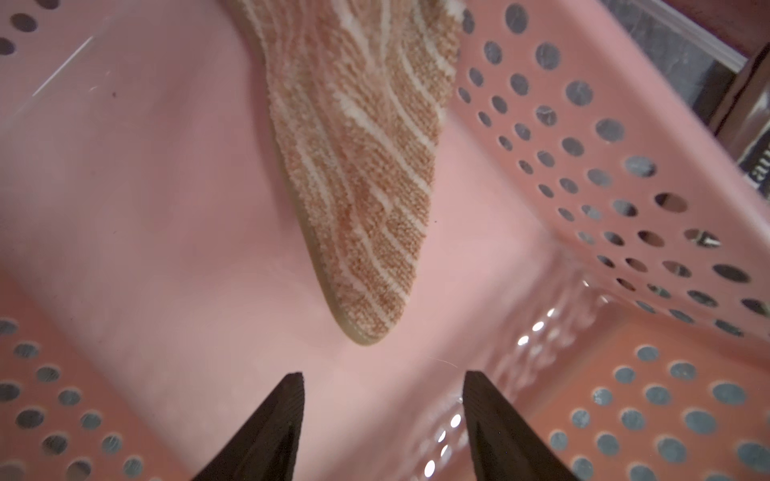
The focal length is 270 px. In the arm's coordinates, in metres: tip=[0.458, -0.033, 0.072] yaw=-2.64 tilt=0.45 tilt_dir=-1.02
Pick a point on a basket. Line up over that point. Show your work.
Basket: pixel (583, 166)
Going straight down, the gripper lands at: (384, 330)
Gap right in the image ≈ 0.076 m
Gap up in the image ≈ 0.076 m
Image right, in the arm's axes = (cos(yaw), sin(yaw)) = (cos(-2.64), sin(-2.64)) = (-0.877, -0.481)
Image up, in the arm's axes = (-sin(yaw), cos(yaw)) = (0.481, -0.877)
Move = gap right × image right + gap up × image up = 0.076 × (-0.877, -0.481) + 0.076 × (0.481, -0.877) = (-0.030, -0.103) m
Target = tip + move = (0.458, -0.033) + (-0.030, -0.103) = (0.428, -0.136) m
Distance to move = √((-0.030)² + (-0.103)²) = 0.107 m
Lined up already (within 0.02 m)? 0.107 ≥ 0.02, so no
